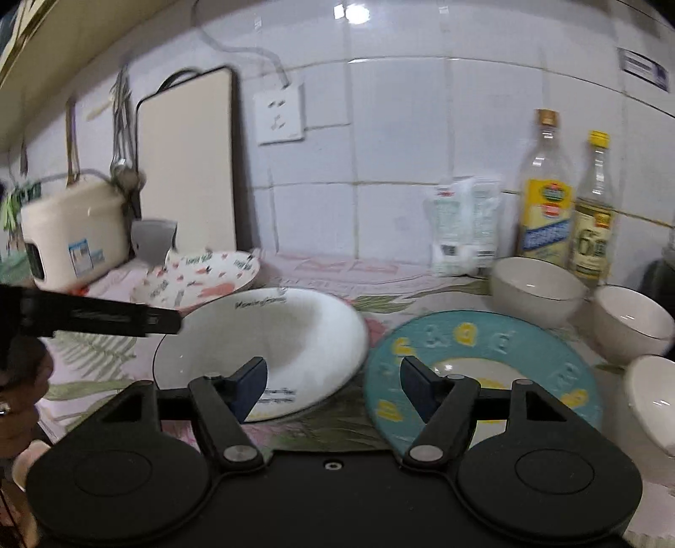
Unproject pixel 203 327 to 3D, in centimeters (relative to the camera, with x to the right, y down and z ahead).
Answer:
(-13.6, 3.6, 31.3)

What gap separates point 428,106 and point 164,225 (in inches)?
20.84

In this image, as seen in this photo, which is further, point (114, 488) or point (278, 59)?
point (278, 59)

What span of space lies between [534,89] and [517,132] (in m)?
0.079

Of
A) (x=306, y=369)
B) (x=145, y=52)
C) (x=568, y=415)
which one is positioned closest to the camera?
(x=568, y=415)

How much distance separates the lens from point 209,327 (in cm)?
31.5

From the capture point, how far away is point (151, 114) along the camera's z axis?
0.495 m

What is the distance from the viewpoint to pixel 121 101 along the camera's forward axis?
0.491 metres

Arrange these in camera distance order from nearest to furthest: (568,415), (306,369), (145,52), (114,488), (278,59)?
(114,488) < (568,415) < (306,369) < (278,59) < (145,52)

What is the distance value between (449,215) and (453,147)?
0.344ft

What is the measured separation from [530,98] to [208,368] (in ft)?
1.765

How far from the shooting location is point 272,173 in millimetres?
513

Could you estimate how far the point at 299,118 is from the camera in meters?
0.446

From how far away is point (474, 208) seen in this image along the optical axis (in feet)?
1.336

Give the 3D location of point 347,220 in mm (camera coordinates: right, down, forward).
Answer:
(25, -120, 513)

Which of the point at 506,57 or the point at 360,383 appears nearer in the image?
the point at 360,383

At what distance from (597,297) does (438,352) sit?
7.82 inches

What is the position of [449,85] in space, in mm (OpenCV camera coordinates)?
(169, -301, 360)

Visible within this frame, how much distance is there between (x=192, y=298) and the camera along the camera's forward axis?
42.4 cm

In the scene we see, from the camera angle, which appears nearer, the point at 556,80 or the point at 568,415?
the point at 568,415

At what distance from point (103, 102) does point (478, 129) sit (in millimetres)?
758

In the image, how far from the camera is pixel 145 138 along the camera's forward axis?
51.9 cm

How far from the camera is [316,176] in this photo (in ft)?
1.615
